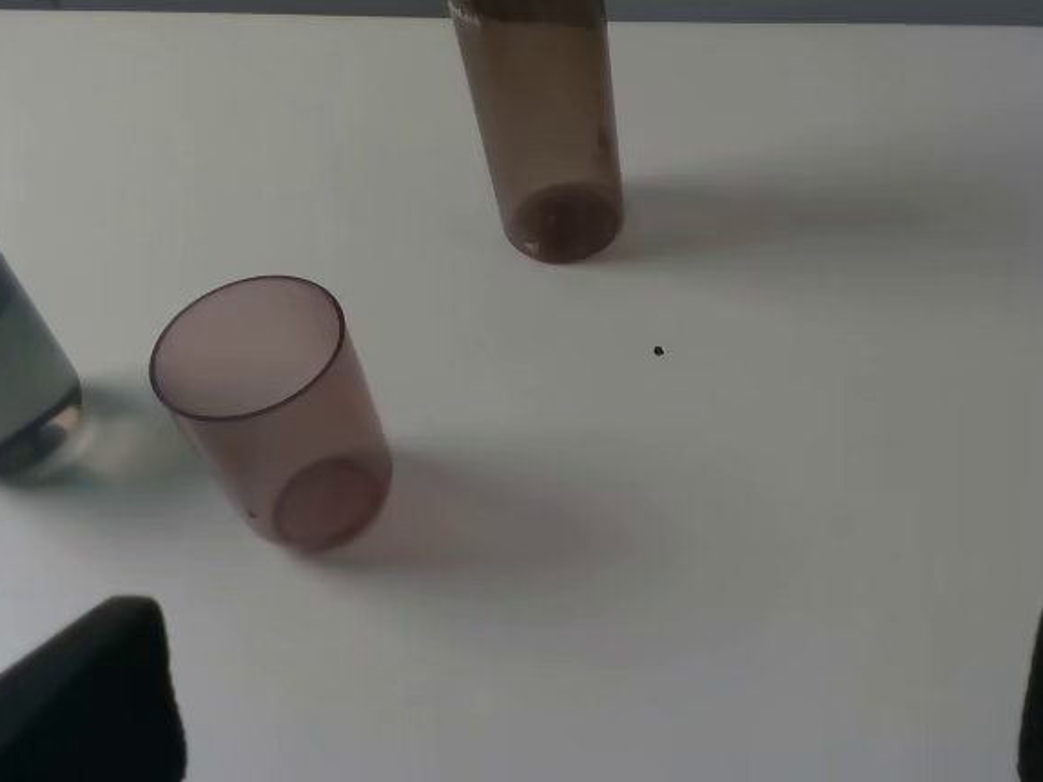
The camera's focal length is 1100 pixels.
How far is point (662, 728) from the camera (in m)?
0.353
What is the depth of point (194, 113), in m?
0.639
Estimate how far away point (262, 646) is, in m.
0.392
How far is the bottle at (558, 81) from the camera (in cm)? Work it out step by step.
Real size ~ 6.0 cm
Endpoints: (470, 90), (609, 77)
Size in the image = sqrt((609 - 470)**2 + (90 - 77)**2) = 140 px
Distance from the camera = focal length * real size / size in the image = 1100 * 6.0 / 140 = 47.1 cm
